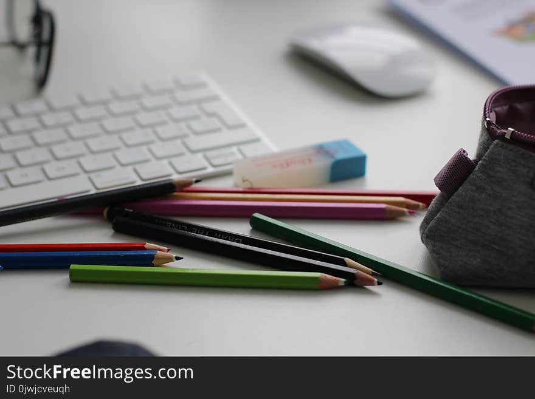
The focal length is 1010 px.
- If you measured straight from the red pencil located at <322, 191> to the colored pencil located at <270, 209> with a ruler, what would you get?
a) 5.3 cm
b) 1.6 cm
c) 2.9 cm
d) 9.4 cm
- c)
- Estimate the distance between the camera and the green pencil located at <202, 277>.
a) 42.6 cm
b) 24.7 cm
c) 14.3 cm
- a)
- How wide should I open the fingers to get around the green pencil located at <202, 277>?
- 0.6 cm
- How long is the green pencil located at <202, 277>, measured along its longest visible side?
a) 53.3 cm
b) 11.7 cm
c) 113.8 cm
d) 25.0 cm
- b)
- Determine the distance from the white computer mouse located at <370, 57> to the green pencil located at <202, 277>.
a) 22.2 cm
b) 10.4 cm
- a)
